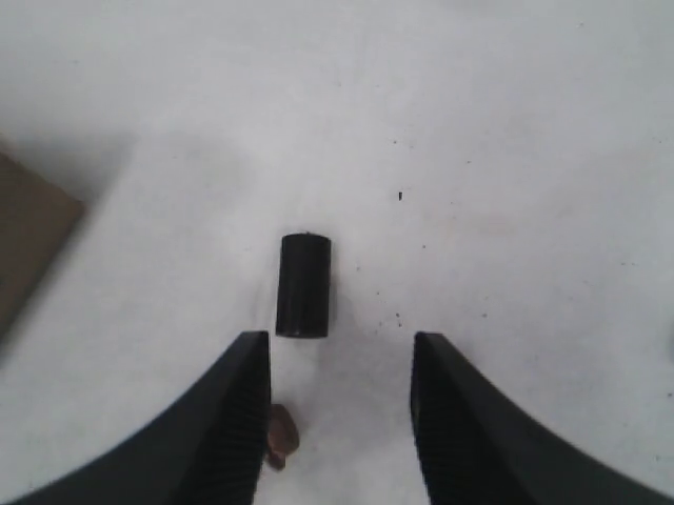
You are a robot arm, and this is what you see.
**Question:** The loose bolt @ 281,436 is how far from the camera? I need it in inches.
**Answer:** 6.6 inches.

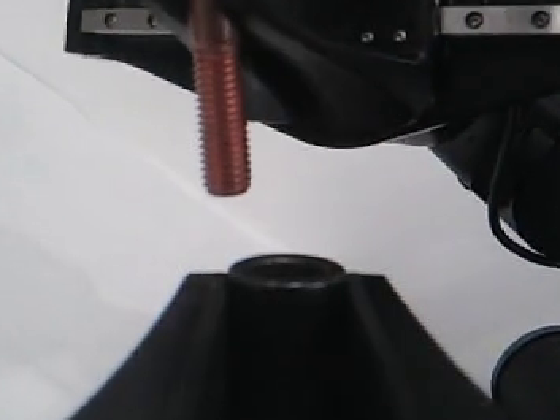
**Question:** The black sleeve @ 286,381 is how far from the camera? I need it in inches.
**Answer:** 4.3 inches.

